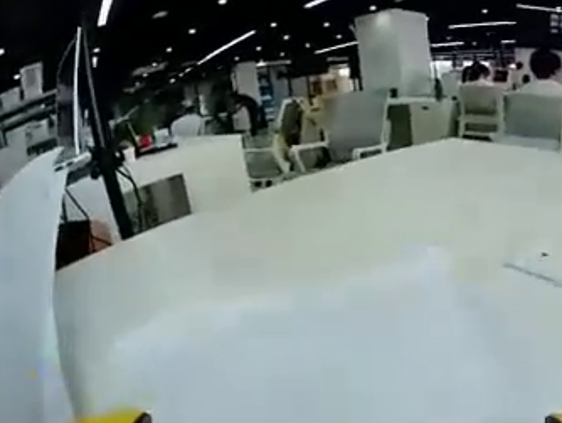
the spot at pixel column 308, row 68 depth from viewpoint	527.6cm
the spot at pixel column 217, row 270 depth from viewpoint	36.3cm
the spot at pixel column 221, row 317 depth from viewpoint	27.8cm
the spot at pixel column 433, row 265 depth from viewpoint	29.0cm
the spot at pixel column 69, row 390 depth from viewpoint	21.7cm
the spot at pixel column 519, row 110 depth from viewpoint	168.3cm
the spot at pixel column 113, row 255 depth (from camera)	48.1cm
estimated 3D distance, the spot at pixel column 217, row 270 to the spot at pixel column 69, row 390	19.3cm
